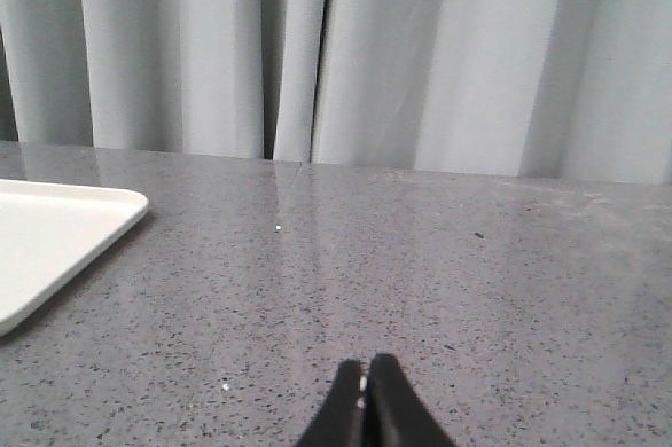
- the cream rectangular plate at column 52, row 242 lateral side vs the fingertips: Left
- TCP approach offset of the cream rectangular plate at column 52, row 242: 26 cm
